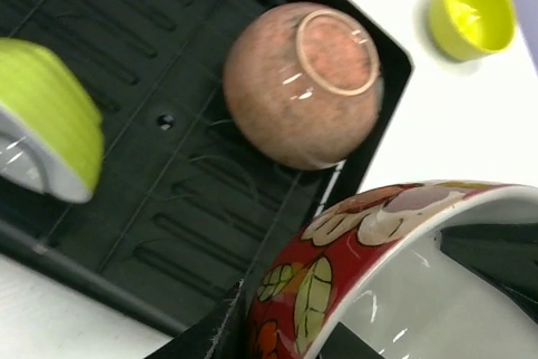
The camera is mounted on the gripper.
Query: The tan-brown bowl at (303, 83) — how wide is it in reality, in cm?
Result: Around 11.8 cm.
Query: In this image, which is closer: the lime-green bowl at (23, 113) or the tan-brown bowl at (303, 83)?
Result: The lime-green bowl.
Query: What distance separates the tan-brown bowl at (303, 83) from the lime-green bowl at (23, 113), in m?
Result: Around 0.169 m.
